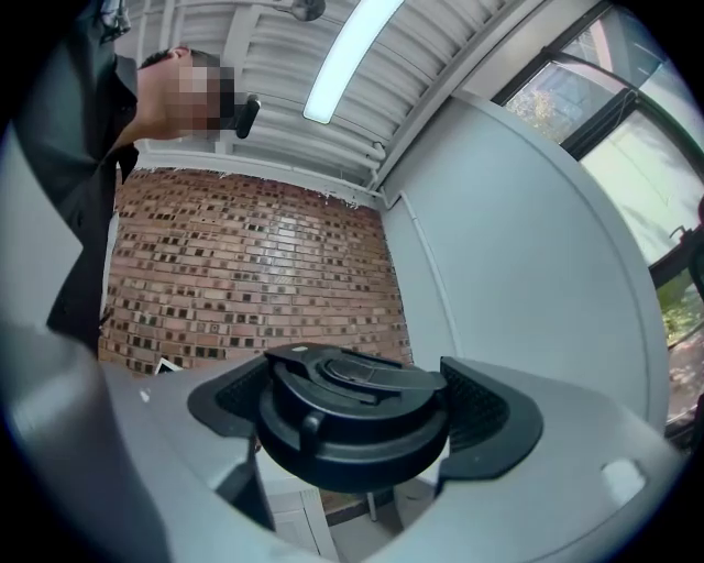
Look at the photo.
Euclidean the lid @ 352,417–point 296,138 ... 166 cm
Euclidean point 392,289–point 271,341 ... 93 cm
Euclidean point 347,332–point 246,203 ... 114 cm
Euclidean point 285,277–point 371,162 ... 130 cm
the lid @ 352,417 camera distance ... 5 cm
